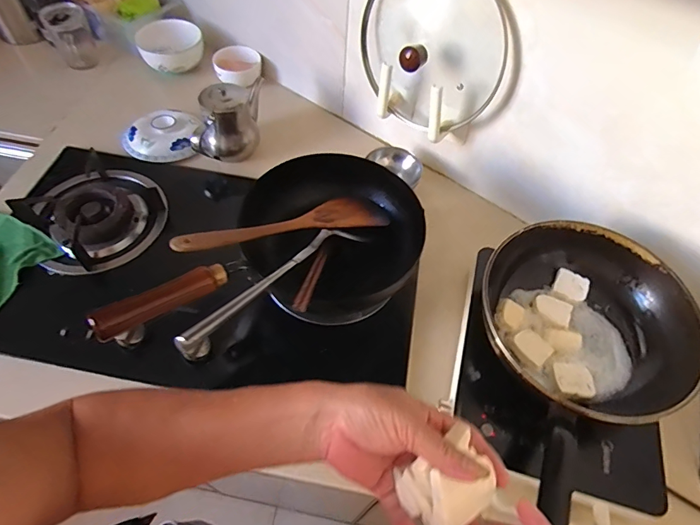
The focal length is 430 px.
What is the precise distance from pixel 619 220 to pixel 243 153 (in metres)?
0.706

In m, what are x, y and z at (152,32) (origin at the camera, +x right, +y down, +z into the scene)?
(-0.473, -0.550, 1.038)

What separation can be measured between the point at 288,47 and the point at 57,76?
0.561 m

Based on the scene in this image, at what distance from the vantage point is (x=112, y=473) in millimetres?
330

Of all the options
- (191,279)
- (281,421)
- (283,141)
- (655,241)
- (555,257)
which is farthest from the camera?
(283,141)

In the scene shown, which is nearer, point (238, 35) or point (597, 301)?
point (597, 301)

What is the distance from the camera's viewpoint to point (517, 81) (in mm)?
680

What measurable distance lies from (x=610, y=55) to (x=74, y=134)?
105.5cm

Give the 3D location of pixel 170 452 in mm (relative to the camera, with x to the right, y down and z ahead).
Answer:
(-138, 146, 334)

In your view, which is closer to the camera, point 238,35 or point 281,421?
point 281,421

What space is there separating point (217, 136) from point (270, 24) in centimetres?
48.6

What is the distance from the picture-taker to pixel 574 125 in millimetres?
676

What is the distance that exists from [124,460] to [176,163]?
0.686m

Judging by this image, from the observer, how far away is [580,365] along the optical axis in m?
0.608

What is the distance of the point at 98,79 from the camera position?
41.42 inches

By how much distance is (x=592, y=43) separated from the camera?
0.587 meters

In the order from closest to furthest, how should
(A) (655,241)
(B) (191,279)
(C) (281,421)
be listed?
(C) (281,421) → (B) (191,279) → (A) (655,241)

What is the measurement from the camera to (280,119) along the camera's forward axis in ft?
3.153

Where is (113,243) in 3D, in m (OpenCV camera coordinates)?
(-0.408, -0.032, 0.749)

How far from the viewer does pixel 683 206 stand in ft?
2.144

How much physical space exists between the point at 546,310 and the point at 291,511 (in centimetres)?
100.0

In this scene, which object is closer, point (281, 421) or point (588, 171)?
point (281, 421)

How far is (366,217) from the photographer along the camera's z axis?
64.9cm
